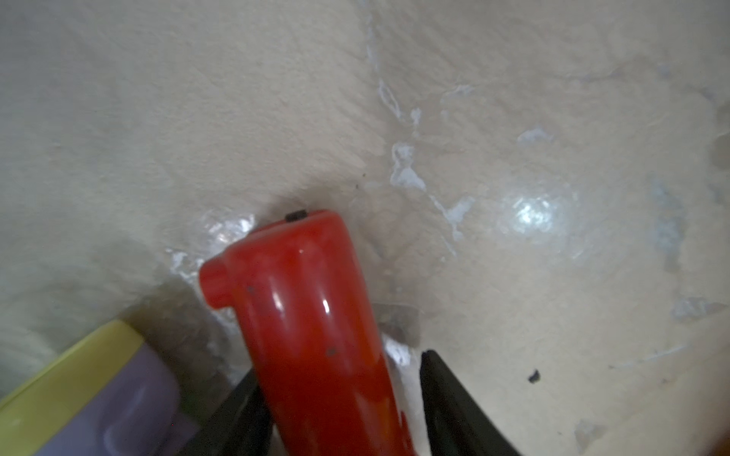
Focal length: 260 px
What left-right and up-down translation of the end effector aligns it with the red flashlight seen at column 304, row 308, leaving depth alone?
1.2 cm left and 4.4 cm up

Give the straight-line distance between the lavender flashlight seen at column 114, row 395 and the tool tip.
6.8 cm

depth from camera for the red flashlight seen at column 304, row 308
6.0 cm

